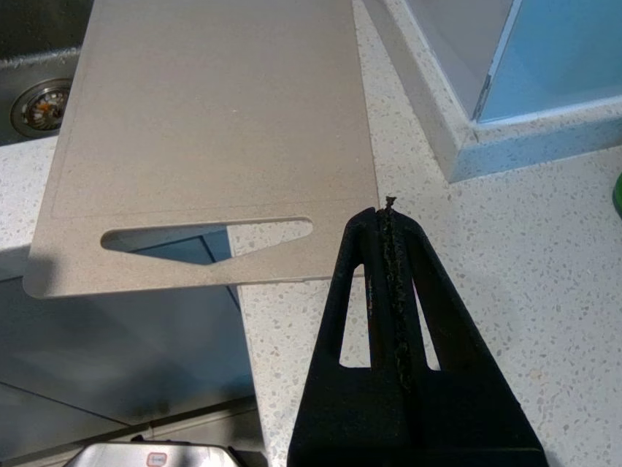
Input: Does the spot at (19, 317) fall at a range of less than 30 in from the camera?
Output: Yes
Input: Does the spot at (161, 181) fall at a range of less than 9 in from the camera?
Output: No
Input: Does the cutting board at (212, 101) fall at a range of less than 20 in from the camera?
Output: Yes
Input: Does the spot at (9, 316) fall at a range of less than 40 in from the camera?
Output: Yes
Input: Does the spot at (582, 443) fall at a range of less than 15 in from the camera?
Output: Yes
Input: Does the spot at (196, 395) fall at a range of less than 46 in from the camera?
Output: Yes
